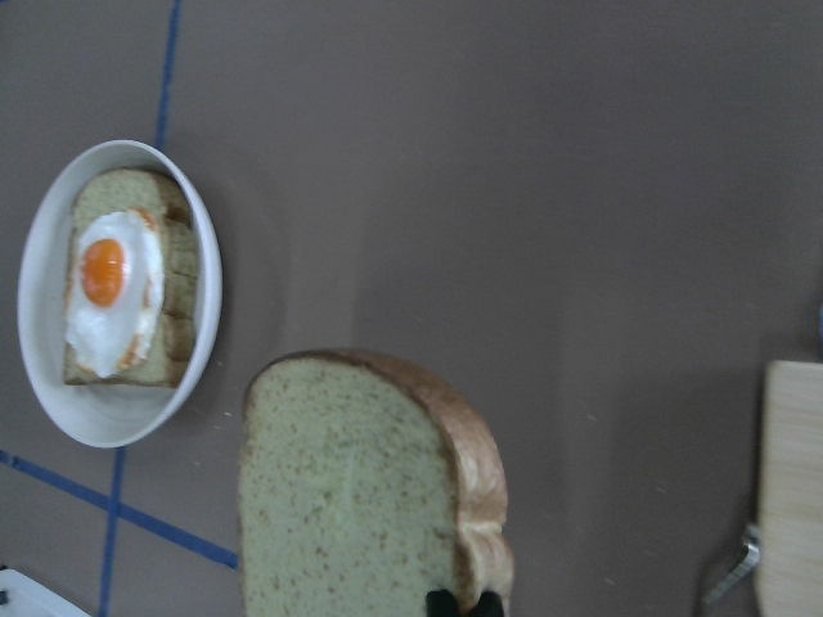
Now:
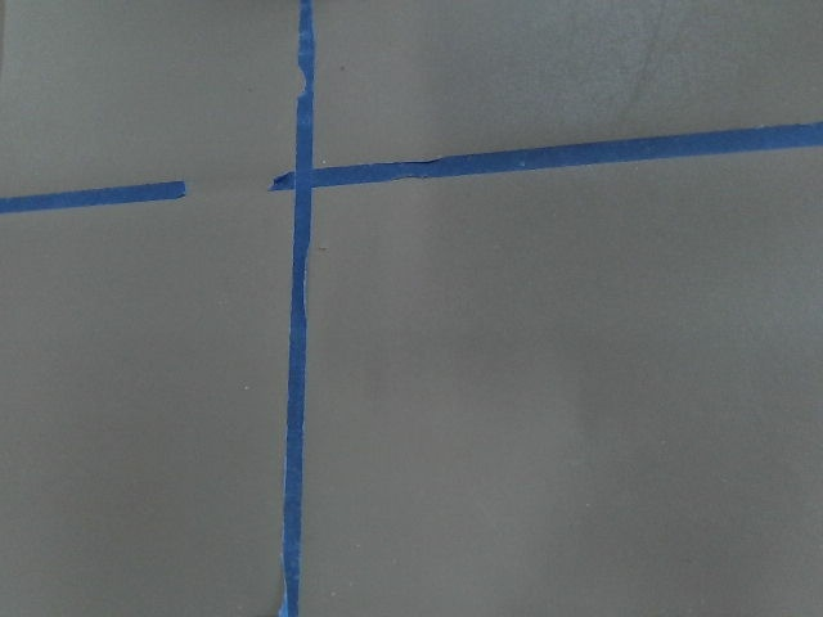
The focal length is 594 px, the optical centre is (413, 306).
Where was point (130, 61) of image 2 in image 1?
out of view
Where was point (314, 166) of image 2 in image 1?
out of view
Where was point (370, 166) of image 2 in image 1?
out of view
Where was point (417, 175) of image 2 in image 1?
out of view
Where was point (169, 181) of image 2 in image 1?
out of view
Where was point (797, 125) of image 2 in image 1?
out of view
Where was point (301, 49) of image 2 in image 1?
out of view
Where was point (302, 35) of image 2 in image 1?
out of view
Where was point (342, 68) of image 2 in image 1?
out of view
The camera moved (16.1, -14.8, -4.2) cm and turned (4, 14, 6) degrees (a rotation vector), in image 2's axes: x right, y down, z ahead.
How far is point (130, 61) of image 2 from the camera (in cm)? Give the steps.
Same point in image 1: out of view, so can't triangulate
Estimated depth ≈ 35.5 cm
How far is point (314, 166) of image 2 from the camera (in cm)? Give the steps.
Same point in image 1: out of view, so can't triangulate
Estimated depth ≈ 31.5 cm
